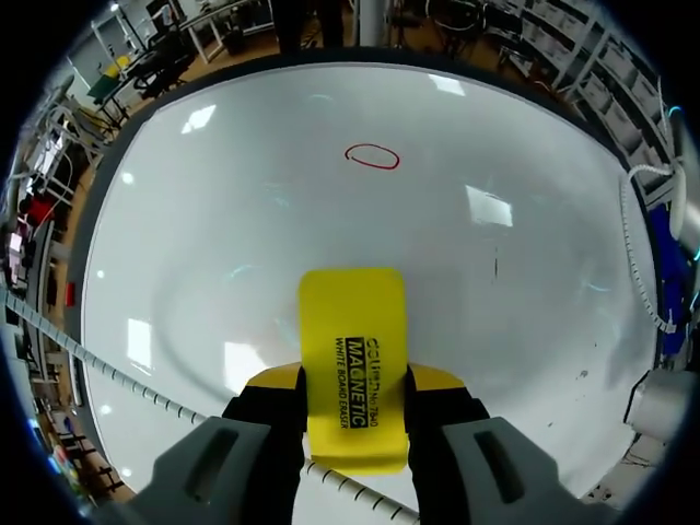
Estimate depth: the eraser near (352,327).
9cm.
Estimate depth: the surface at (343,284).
Somewhere near 10cm.
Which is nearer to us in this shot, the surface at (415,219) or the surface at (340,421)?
The surface at (340,421) is closer to the camera.
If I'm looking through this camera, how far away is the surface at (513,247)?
13cm from the camera.
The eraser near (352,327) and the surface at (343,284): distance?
About 2cm.
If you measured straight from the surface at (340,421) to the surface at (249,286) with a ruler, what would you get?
That's roughly 9cm.
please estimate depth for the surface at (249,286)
Roughly 13cm.
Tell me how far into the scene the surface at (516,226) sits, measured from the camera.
It's 14cm away.
